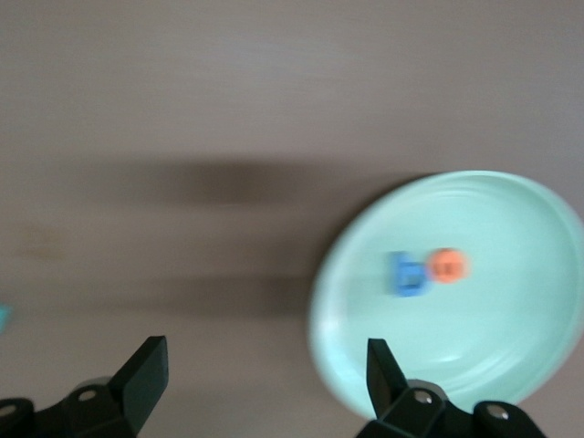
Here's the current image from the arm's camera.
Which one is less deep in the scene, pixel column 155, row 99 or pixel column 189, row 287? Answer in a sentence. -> From the camera's viewpoint, the closer of pixel column 155, row 99 and pixel column 189, row 287 is pixel column 155, row 99.
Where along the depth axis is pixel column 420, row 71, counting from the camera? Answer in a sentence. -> In this image, the depth of pixel column 420, row 71 is roughly 22.4 centimeters.
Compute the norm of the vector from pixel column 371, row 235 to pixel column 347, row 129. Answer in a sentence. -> A straight line from pixel column 371, row 235 to pixel column 347, row 129 would be 7.3 centimeters long.
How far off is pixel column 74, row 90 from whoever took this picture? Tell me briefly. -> The depth at pixel column 74, row 90 is 21.1 centimeters.
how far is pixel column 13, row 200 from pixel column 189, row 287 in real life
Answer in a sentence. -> A straight line from pixel column 189, row 287 to pixel column 13, row 200 would be 12.5 centimeters long.
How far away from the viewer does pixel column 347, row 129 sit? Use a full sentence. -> The camera's distance to pixel column 347, row 129 comes out to 23.0 centimeters.
